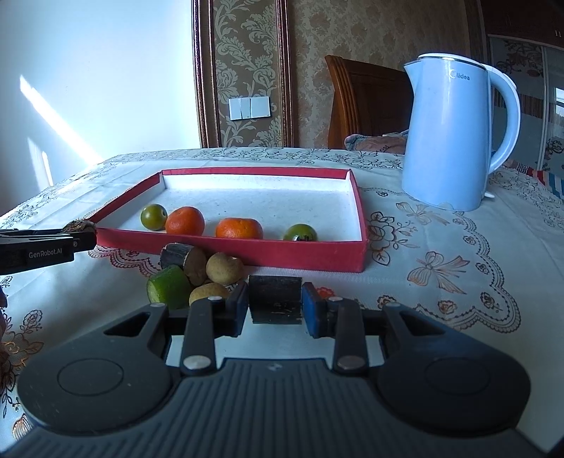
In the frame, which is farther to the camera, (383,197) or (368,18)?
(368,18)

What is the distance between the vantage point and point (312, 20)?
99.6 centimetres

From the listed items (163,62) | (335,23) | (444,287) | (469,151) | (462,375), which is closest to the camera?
(462,375)

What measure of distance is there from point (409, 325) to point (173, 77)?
42.39 inches

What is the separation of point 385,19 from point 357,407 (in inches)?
72.52

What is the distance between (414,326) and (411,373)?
0.027 m

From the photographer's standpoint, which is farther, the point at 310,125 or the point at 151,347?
the point at 310,125

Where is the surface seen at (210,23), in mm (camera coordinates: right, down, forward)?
(-247, -775, 777)

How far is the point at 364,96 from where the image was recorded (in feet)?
3.829

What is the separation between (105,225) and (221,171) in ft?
0.646

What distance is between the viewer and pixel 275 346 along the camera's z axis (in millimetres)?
163

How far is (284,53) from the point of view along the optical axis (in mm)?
967

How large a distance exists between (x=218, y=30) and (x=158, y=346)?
3.615 feet

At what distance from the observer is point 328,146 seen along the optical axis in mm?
1308

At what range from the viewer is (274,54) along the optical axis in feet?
3.136

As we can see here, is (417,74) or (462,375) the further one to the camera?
(417,74)

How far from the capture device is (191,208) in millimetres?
276

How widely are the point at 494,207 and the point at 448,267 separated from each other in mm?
240

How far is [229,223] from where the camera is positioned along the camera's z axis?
0.805 feet

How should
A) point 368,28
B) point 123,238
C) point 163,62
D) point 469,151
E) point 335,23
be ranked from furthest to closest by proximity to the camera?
point 368,28, point 335,23, point 163,62, point 469,151, point 123,238

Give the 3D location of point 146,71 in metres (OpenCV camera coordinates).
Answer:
(-0.496, -0.589, 0.807)

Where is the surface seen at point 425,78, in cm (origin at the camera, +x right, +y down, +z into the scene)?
(22.4, -21.4, 29.6)

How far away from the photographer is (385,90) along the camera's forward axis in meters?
1.238
